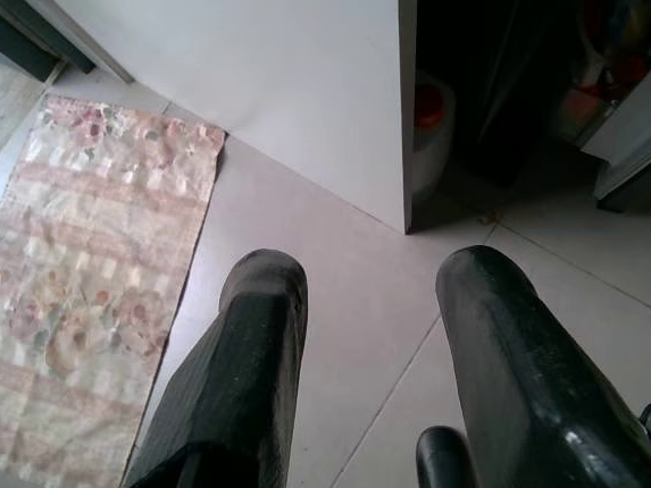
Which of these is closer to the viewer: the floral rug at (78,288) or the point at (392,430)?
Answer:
In the comparison between the floral rug at (78,288) and the point at (392,430), the closer to the camera is the point at (392,430).
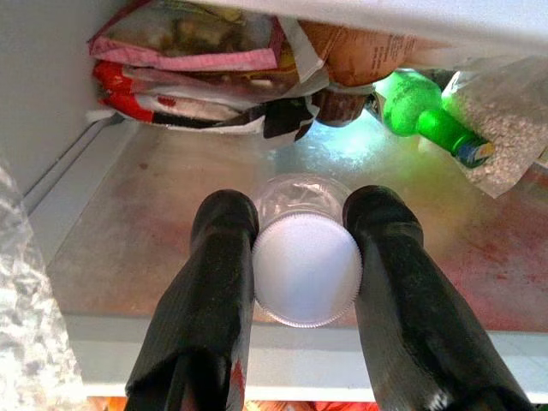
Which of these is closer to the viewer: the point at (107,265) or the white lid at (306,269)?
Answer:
In the comparison between the point at (107,265) and the white lid at (306,269), the closer to the camera is the white lid at (306,269).
